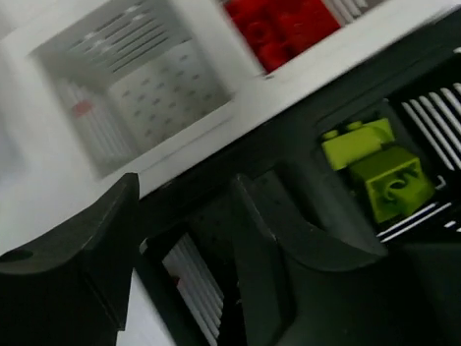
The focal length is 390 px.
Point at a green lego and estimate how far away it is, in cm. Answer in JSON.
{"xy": [396, 185], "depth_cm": 22.0}
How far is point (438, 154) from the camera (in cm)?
24.0
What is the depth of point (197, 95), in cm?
28.7
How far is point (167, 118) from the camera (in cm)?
28.9
